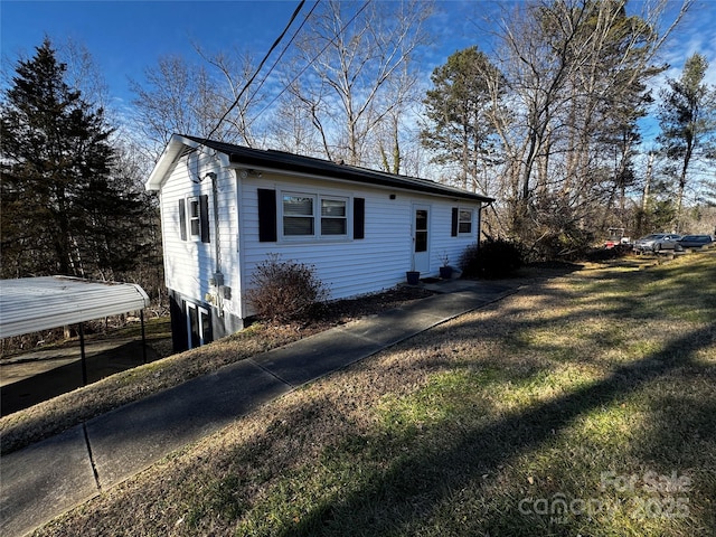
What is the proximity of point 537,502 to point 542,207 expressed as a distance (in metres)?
13.8

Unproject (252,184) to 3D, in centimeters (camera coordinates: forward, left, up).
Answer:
(570, 193, 155)

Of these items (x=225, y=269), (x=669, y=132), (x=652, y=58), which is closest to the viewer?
(x=225, y=269)

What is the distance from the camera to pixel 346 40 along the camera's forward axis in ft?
55.8

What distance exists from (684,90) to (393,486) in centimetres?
3932

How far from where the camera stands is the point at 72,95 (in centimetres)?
1221

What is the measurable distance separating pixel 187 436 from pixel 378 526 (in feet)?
6.29

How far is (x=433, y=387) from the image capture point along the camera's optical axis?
3248 millimetres

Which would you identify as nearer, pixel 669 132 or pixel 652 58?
pixel 652 58

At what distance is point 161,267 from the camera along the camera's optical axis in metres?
16.3

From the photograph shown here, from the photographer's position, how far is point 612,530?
5.39 ft

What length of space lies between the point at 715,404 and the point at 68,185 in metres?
17.2

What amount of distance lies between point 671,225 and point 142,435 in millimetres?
40172

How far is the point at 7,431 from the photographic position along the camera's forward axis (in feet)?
10.4

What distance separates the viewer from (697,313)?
5.07 meters

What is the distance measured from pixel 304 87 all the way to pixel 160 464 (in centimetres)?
1953

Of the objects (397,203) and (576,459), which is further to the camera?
(397,203)

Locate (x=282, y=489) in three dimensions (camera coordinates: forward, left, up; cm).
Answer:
(208, 50, -147)

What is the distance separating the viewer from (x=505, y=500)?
1872 millimetres

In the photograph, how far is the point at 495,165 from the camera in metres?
18.3

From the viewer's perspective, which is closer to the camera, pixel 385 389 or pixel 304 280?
pixel 385 389

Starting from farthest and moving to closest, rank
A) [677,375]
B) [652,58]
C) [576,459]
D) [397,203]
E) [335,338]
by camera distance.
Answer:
[652,58] → [397,203] → [335,338] → [677,375] → [576,459]

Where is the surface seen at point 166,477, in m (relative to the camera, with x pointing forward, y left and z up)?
(2.27, 1.40, -1.52)
